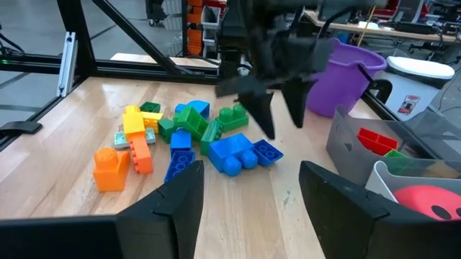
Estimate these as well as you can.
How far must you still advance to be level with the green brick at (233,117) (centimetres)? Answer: 32.7
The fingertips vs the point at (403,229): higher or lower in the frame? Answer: higher
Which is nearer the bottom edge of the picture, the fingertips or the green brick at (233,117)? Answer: the fingertips
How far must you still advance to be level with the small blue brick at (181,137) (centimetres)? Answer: 24.9
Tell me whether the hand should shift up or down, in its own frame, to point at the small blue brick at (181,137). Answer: down
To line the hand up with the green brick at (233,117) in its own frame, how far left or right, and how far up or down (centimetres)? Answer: left 0.9, down 7.6
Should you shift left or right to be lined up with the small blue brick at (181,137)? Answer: left
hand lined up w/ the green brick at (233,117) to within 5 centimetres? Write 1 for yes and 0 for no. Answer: 0
